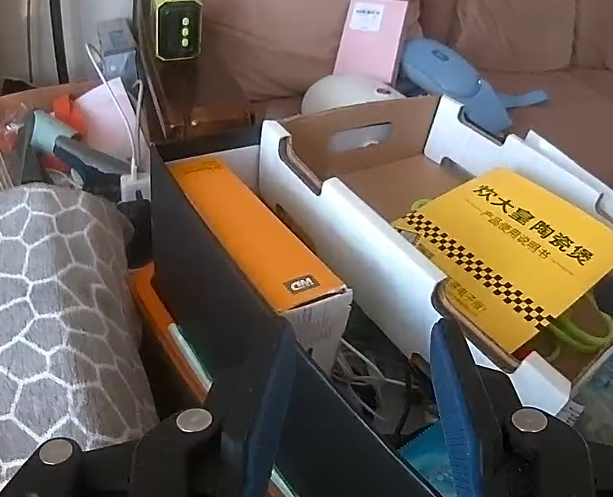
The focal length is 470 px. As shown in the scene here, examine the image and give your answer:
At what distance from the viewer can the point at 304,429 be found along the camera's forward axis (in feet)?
0.64

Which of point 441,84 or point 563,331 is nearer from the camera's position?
point 563,331

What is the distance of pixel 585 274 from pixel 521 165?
136mm

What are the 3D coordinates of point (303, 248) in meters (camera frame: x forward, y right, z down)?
(0.233, -0.002, 0.000)

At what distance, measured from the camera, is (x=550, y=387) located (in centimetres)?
16.7

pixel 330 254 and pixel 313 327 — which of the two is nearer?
pixel 313 327

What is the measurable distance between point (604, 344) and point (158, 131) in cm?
50.8

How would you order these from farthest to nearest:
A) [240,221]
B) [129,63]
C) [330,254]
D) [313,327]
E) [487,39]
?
[487,39] → [129,63] → [330,254] → [240,221] → [313,327]

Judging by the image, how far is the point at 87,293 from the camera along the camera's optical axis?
0.28 metres

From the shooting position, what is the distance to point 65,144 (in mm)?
605

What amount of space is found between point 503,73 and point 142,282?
1.13 meters

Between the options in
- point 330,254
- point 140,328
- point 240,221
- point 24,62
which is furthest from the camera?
point 24,62

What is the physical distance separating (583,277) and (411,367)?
0.11 metres

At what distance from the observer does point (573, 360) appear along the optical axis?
242 millimetres

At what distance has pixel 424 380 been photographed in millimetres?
248

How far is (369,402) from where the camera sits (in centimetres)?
27.6

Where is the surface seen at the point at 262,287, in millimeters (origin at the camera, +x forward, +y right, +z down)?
(207, -19, 17)

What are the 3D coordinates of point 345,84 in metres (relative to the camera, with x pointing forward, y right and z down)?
(0.741, 0.061, -0.270)

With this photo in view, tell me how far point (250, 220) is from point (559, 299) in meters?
0.17

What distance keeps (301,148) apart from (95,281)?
0.17 meters

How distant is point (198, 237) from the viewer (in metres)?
0.23

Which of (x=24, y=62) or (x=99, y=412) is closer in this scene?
(x=99, y=412)

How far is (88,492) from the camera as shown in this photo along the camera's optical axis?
6.9cm
